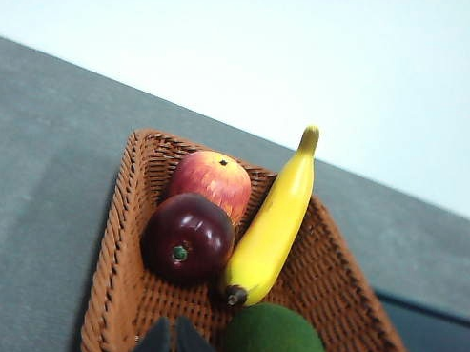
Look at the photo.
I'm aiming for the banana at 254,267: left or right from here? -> right
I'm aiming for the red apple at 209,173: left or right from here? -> right
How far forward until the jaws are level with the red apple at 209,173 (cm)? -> about 23.2 centimeters
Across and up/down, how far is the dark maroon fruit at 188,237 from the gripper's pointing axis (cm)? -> 0.9 centimeters right and 3.7 centimeters down
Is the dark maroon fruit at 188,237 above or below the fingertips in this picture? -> above
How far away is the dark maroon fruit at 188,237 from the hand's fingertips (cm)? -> about 16.7 centimeters
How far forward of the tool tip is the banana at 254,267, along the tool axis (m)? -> about 0.167 meters
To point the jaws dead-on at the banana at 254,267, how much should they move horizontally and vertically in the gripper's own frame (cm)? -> 5.5 centimeters right and 6.2 centimeters down
